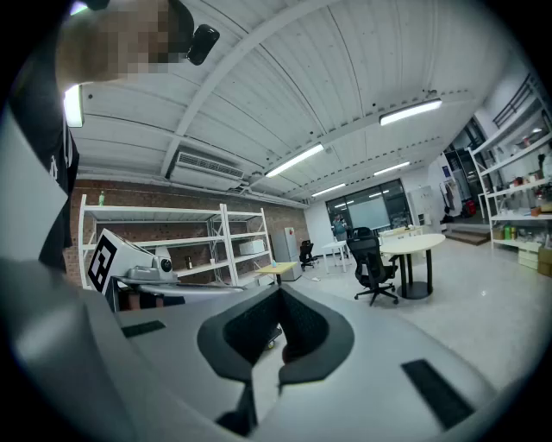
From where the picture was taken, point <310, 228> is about 6.264 meters away.
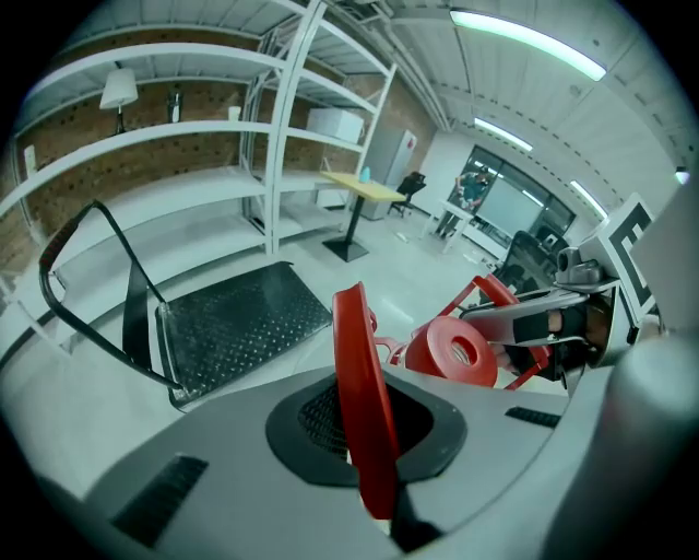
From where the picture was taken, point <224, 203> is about 1.269 meters away.
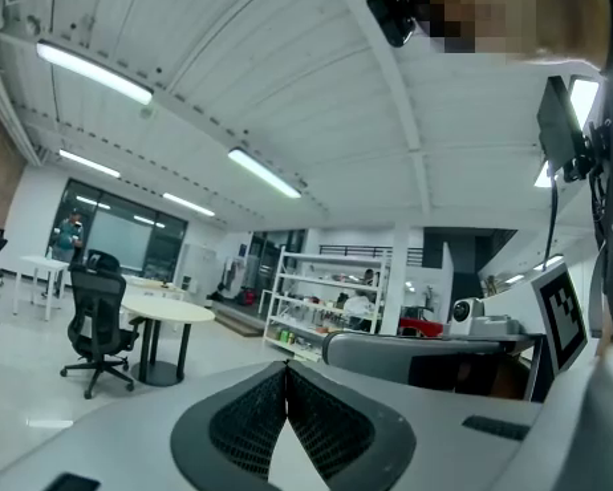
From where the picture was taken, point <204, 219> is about 5.431 meters away.
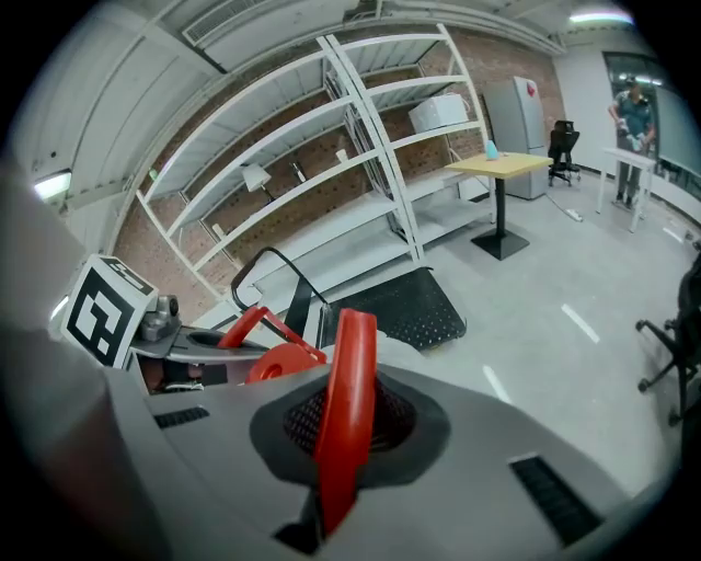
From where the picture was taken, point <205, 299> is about 2.060 meters away.
